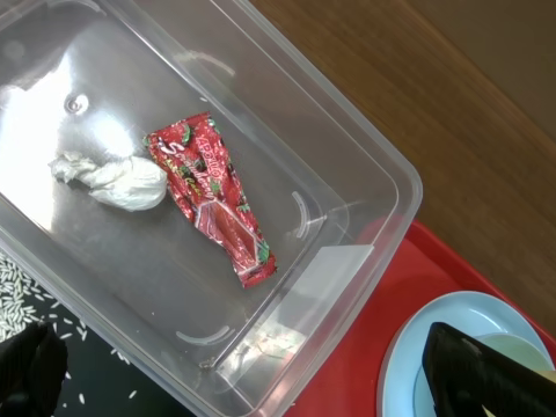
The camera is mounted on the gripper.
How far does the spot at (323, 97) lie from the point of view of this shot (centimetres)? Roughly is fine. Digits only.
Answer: 23
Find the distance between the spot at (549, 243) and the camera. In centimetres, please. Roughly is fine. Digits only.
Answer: 42
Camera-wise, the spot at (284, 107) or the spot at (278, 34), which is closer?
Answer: spot at (278, 34)
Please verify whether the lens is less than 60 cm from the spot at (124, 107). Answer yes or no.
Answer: yes
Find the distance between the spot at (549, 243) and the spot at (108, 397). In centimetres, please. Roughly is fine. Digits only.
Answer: 45
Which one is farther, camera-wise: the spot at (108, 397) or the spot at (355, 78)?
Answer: spot at (355, 78)
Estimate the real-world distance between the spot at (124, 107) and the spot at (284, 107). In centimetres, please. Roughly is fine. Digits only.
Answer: 12
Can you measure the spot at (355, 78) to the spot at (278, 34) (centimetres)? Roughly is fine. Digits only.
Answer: 17
